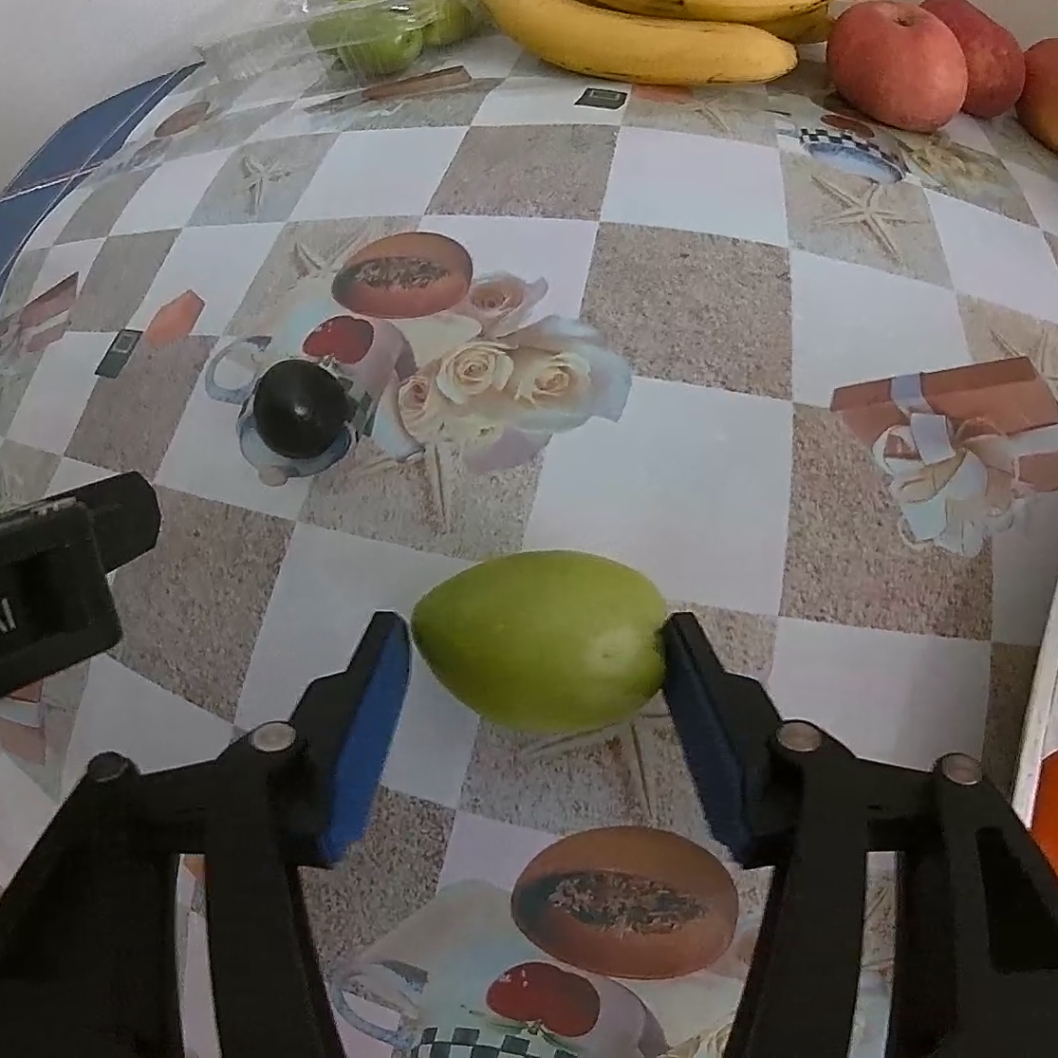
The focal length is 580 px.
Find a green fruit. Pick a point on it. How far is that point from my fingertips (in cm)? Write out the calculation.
Where the fingertips would meet: at (532, 637), depth ≈ 12.9 cm
Green fruit: at (539, 640), depth ≈ 10.2 cm
Ahead = object depth − fingertip depth = 10.2 − 12.9 = -2.7 cm
Right of the fingertips ≈ 0.1 cm
Down from the fingertips ≈ -0.7 cm
Distance = √(ahead² + right² + down²) = √((-2.7)² + 0.1² + (-0.7)²) = 2.8 cm
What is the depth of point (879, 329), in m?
0.157
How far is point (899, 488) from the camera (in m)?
0.137
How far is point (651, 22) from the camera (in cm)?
20.3
